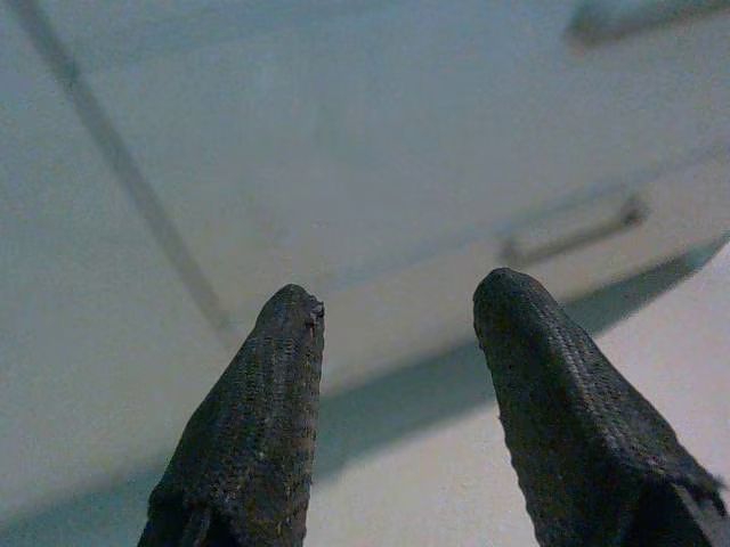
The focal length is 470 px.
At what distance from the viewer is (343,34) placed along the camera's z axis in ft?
0.809

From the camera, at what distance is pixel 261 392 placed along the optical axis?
0.218 feet

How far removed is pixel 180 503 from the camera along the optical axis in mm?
55

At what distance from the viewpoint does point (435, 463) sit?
0.644m

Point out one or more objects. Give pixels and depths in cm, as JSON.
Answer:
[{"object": "bottom drawer handle", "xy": [572, 229], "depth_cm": 51.1}]

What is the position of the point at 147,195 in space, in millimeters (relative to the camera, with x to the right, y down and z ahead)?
(-132, -46, 276)

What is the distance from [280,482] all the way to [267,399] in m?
0.011

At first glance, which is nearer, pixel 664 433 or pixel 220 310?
pixel 664 433

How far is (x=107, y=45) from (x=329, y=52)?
0.107 metres

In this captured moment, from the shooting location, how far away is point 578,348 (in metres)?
0.069

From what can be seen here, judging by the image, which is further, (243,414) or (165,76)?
(165,76)

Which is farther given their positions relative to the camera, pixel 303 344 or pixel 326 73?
pixel 326 73

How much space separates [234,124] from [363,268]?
0.188 meters

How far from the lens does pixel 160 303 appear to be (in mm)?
352

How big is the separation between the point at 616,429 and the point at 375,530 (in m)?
0.624

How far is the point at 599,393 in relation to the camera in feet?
0.204

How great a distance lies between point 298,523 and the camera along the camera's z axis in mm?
70

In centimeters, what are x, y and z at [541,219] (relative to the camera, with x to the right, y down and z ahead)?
(17.4, -5.4, 47.0)
